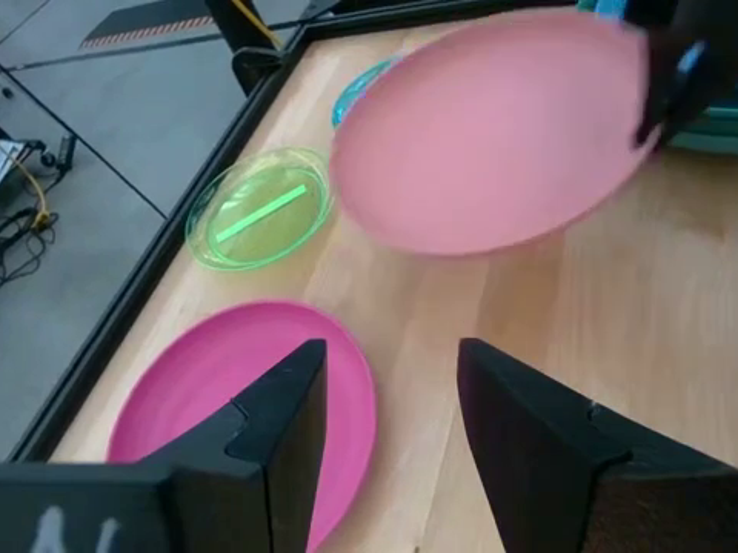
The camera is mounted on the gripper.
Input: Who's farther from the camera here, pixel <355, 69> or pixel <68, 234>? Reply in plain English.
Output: Pixel <68, 234>, I'd say.
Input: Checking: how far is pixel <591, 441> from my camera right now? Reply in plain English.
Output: Depth: 6.4 cm.
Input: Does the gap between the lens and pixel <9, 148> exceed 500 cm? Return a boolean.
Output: False
